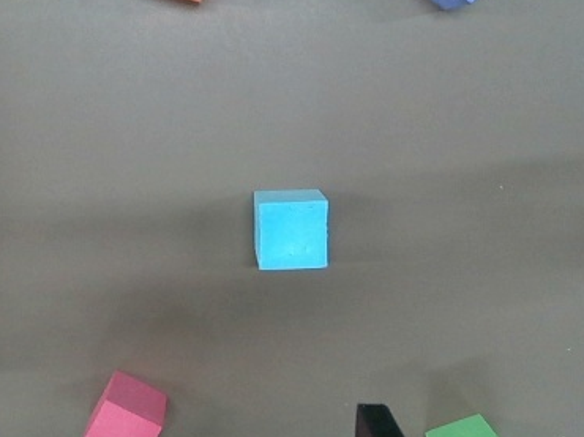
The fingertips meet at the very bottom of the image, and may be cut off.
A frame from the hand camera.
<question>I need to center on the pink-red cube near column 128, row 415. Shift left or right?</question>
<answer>My answer: left.</answer>
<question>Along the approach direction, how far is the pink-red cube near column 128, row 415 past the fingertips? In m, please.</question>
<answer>Roughly 0.377 m ahead of the tips.</answer>
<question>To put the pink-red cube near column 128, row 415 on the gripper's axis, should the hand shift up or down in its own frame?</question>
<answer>The gripper should go down.</answer>
